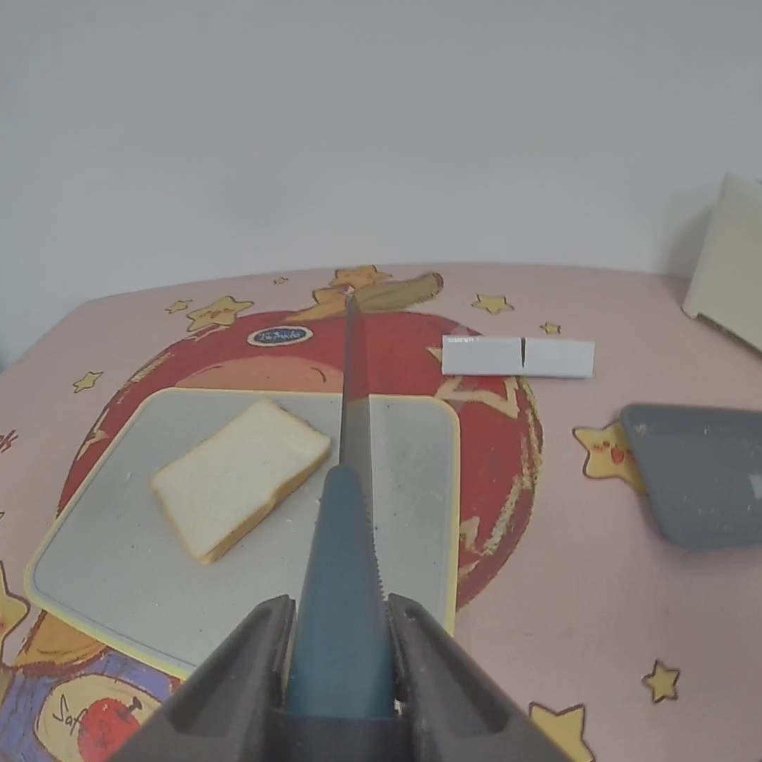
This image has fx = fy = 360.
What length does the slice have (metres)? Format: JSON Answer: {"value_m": 0.100}
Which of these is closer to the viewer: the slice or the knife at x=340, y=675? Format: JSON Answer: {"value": "knife"}
